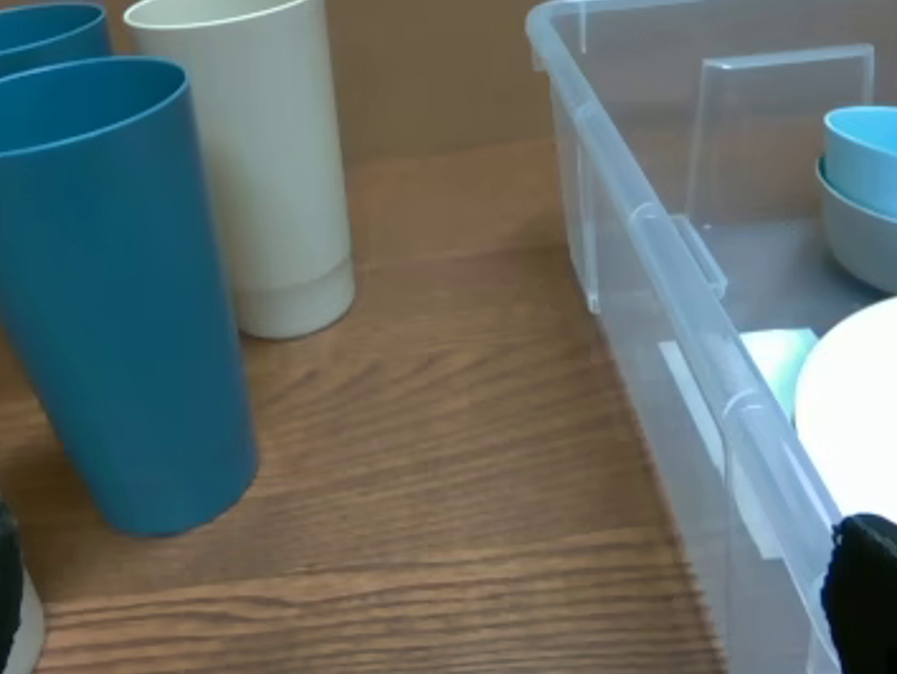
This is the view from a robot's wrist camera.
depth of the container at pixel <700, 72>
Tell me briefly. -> Roughly 436 mm.
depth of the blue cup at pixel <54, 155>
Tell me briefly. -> Roughly 231 mm.
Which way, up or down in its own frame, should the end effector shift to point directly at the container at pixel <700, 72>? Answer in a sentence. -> It's down in the gripper's frame.
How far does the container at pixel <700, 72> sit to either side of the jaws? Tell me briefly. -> 143 mm right.
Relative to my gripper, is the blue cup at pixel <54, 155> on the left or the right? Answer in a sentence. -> It's left for the blue cup at pixel <54, 155>.
